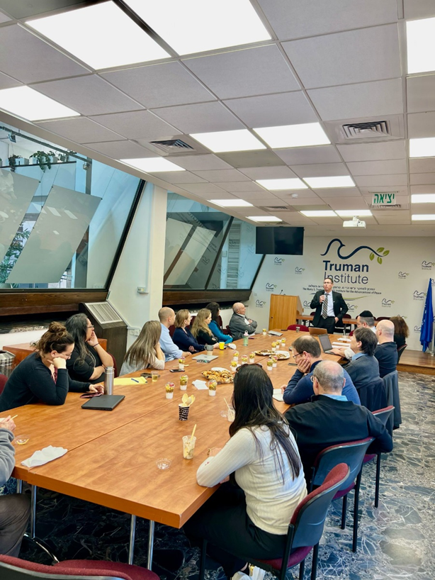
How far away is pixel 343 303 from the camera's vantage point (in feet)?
28.7

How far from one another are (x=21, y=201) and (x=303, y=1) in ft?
14.6

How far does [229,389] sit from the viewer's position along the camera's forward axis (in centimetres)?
365

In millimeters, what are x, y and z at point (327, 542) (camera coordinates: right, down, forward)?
(764, 1752, 2805)

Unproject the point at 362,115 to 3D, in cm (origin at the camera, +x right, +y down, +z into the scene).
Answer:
(121, -145, 337)

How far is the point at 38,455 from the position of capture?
203 cm

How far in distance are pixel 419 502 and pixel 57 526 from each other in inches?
113

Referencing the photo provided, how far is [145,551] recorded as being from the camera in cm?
252

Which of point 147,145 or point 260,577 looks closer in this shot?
point 260,577

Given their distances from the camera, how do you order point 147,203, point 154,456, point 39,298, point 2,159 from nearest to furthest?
point 154,456 < point 2,159 < point 39,298 < point 147,203

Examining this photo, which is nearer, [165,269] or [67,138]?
[67,138]

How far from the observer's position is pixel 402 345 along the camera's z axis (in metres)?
6.43

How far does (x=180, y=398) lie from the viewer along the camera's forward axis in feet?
10.6

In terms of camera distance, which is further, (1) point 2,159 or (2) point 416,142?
(1) point 2,159

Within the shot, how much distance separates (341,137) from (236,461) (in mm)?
3228

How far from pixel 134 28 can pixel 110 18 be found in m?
0.14

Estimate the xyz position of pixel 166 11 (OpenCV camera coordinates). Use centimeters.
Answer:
(-28, -152, 221)

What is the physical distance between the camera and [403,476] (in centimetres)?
390

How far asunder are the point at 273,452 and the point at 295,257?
11.1 m

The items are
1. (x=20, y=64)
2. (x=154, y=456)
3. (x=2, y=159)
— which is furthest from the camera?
(x=2, y=159)

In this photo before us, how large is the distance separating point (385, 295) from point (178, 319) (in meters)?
7.89

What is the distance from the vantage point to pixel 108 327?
6.67 metres

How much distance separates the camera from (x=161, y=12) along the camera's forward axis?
7.29 feet
